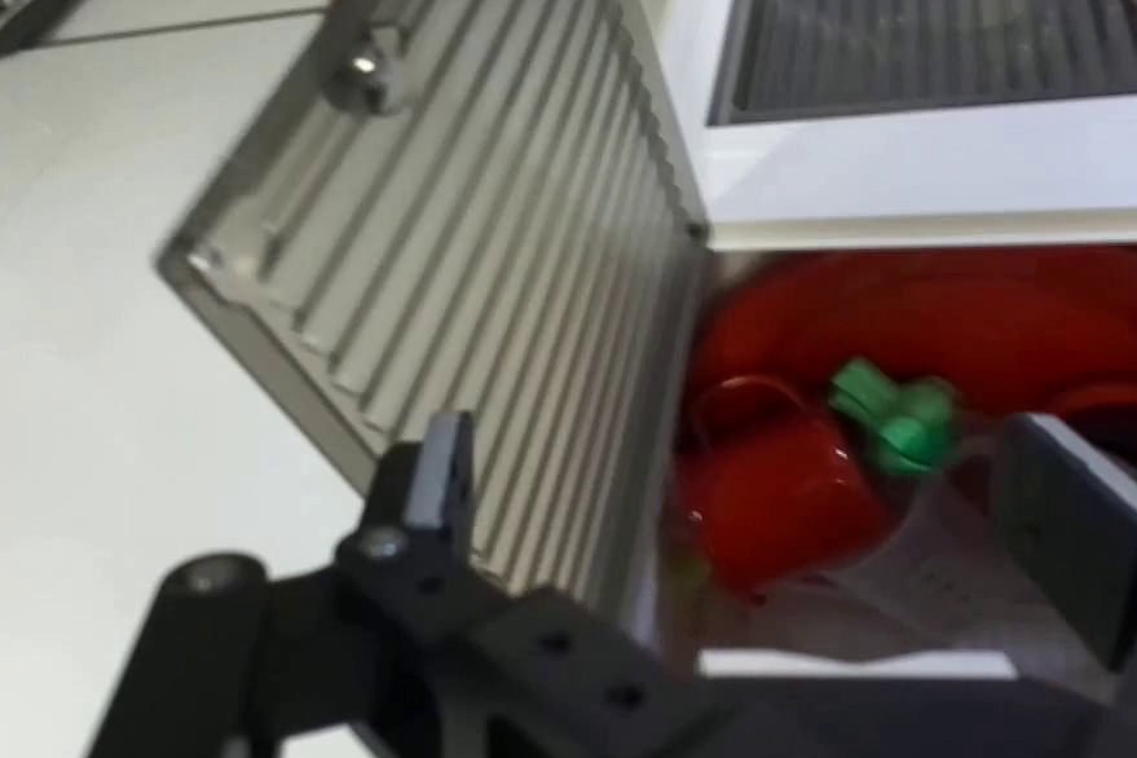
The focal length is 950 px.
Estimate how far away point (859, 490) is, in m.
0.464
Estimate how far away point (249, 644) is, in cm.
9.8
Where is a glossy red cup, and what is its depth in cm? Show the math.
Location: (783, 502)
Edges: (710, 387), (815, 566)
Apparent size = √((815 − 710)² + (566 − 387)²) = 208 px
True size ≈ 10.6 cm
Distance from the camera = focal length × true size / apparent size = 950 × 10.6 / 208 = 48.4 cm
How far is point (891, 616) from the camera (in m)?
0.488
